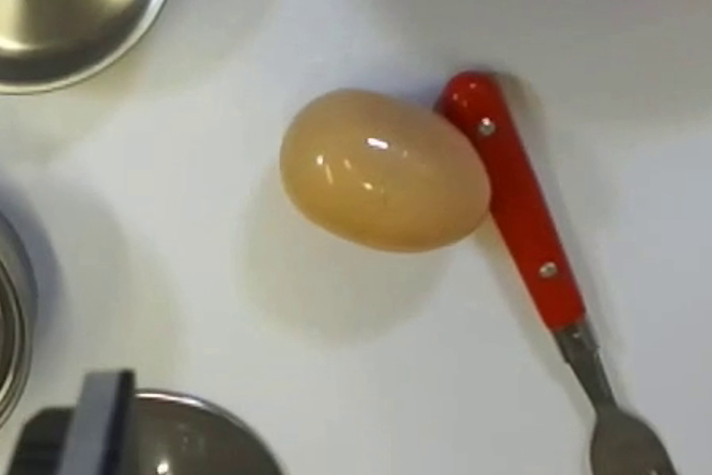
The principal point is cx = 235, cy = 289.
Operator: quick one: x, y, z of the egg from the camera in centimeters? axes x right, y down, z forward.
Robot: [4.1, -3.4, 32.1]
